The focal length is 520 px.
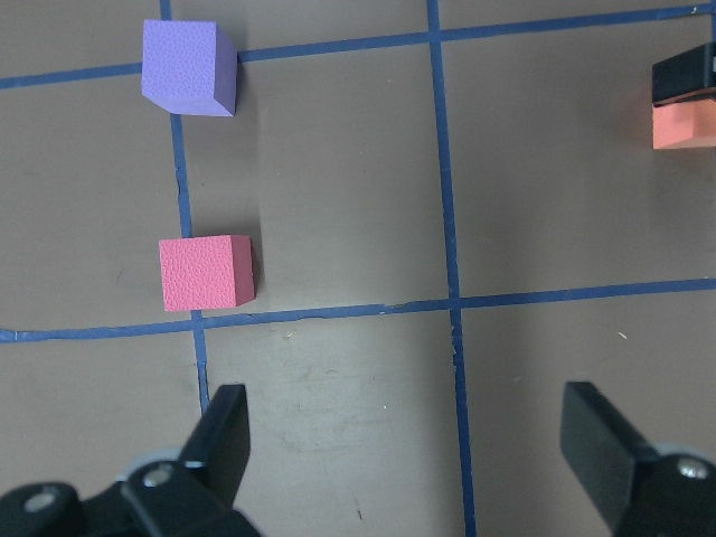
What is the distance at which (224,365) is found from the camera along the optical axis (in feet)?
1.608

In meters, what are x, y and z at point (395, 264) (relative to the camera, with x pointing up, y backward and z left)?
(0.002, -0.477, -0.026)

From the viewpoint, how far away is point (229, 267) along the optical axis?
1.386 feet

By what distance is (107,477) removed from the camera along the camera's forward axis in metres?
0.502

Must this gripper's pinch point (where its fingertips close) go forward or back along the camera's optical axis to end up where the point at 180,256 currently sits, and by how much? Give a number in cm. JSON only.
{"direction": "forward", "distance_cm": 26.4}

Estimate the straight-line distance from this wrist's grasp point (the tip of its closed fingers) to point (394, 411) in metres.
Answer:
0.341

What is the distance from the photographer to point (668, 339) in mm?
469

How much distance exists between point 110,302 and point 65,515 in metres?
0.443

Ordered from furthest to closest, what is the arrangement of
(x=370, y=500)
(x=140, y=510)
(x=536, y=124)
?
(x=370, y=500)
(x=536, y=124)
(x=140, y=510)

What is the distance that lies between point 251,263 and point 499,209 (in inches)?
9.03

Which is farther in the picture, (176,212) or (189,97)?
(176,212)

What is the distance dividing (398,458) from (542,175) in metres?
0.290

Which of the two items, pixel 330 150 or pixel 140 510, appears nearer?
pixel 140 510

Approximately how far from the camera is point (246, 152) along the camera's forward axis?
47.6 cm

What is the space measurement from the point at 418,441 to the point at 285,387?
0.134 m

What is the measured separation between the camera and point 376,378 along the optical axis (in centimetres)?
48.4

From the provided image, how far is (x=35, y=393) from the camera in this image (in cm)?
50.0

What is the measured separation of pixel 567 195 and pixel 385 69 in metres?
0.197

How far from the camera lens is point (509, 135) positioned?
1.522 feet

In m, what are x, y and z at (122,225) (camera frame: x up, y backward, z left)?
(0.038, -0.486, 0.227)

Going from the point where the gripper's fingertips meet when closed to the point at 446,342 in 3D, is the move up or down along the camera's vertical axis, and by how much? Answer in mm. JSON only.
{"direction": "down", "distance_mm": 31}

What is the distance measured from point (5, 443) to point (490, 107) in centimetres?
55.8

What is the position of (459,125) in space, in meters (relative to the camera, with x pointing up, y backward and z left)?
(0.125, -0.466, -0.082)

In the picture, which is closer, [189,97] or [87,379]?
[189,97]

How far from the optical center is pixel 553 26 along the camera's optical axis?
456mm

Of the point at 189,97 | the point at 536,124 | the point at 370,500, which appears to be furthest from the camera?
the point at 370,500

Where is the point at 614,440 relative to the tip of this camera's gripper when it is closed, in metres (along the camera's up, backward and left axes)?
(0.001, 0.046, -0.042)
